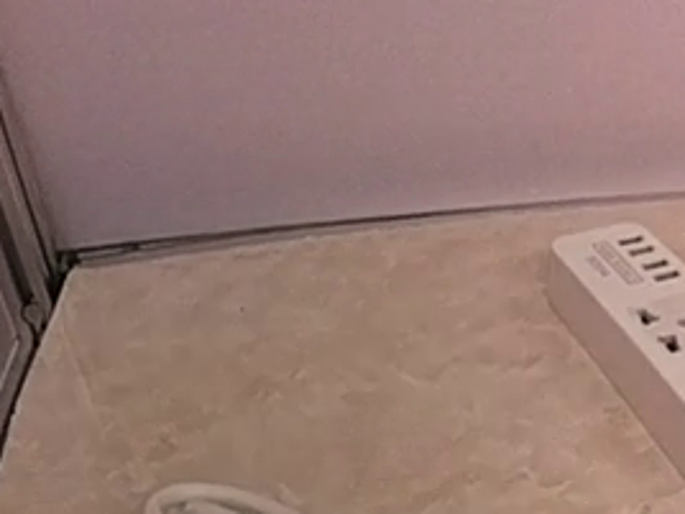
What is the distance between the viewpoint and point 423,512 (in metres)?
0.311

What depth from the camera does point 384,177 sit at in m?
0.518

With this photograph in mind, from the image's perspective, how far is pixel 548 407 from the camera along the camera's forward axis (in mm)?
349

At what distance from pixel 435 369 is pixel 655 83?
0.760ft

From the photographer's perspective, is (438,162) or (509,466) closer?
(509,466)

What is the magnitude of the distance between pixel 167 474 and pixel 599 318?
18.5 cm

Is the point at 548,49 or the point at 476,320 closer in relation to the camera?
the point at 476,320

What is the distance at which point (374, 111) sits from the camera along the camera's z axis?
496mm

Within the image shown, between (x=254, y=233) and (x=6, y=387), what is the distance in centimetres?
17.1

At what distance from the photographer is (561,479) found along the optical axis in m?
0.316

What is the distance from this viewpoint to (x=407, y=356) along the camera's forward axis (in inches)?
15.32

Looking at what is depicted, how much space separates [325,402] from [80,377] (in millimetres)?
121

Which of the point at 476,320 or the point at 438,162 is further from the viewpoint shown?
the point at 438,162

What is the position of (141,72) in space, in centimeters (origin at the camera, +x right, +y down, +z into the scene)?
(-10.8, -10.2, 47.9)

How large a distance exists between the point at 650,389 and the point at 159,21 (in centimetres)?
30.8

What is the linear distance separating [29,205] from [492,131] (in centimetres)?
26.6

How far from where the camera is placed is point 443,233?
472 mm

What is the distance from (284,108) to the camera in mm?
494

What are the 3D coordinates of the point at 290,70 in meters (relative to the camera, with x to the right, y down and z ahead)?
(-0.028, -0.101, 0.482)

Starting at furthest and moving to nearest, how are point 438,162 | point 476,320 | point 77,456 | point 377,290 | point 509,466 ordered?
point 438,162 > point 377,290 > point 476,320 > point 77,456 > point 509,466

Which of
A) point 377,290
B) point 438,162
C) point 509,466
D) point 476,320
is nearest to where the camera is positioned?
point 509,466

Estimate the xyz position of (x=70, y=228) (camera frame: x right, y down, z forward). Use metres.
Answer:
(-0.163, -0.019, 0.528)

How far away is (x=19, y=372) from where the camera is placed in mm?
482
